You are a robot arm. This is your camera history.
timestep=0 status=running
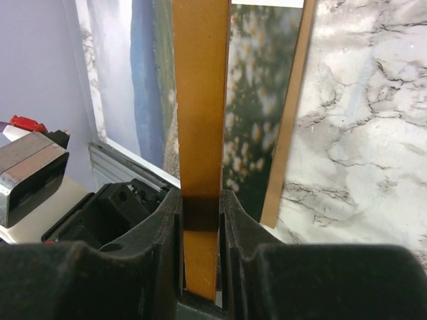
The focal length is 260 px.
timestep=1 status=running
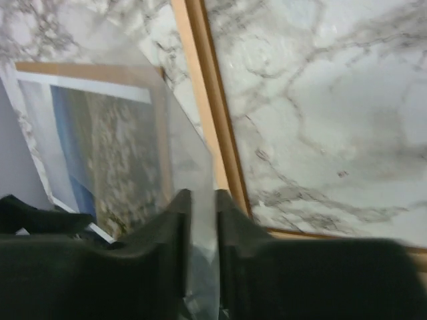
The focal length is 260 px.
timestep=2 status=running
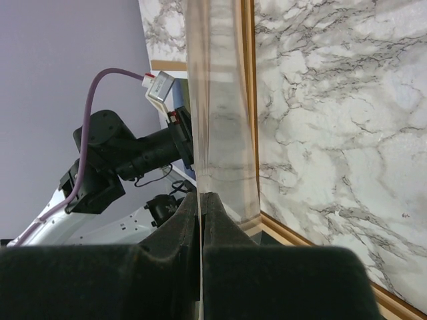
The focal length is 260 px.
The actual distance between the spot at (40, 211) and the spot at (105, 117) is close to 548 mm.
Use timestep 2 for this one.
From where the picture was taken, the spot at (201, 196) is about 129 mm away.
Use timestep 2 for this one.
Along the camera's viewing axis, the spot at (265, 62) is 372 mm out.
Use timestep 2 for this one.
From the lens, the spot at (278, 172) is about 417 mm away.
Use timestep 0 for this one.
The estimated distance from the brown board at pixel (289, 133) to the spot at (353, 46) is 102 mm.
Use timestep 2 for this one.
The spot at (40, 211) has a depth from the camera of 747 mm.
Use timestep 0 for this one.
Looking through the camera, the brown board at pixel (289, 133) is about 289 mm away.
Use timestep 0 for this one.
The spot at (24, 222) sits 166 mm from the camera.
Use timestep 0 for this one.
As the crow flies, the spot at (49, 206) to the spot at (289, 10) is 261 mm.
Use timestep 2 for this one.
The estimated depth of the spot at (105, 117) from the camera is 376 mm.
